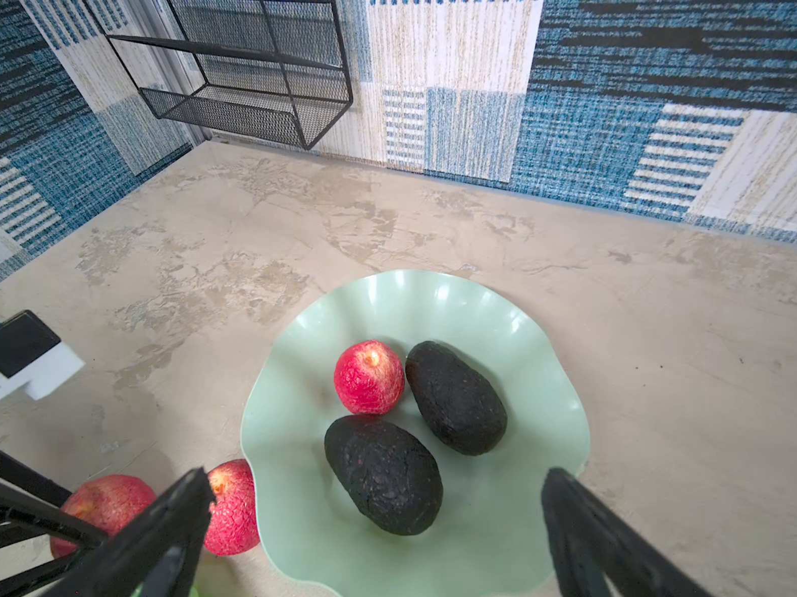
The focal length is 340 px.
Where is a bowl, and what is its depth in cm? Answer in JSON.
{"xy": [481, 553], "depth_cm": 19.1}
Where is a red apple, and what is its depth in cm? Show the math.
Location: (370, 376)
Edge pixels: (334, 377), (404, 377)
Apparent span = 404 − 334 = 70 px
Real span ≈ 5.5 cm
Depth = focal length × real span ÷ apparent span = 340 × 5.5 ÷ 70 = 26.7 cm
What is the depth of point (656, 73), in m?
0.347
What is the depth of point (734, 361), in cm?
28.6
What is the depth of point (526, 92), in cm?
41.2
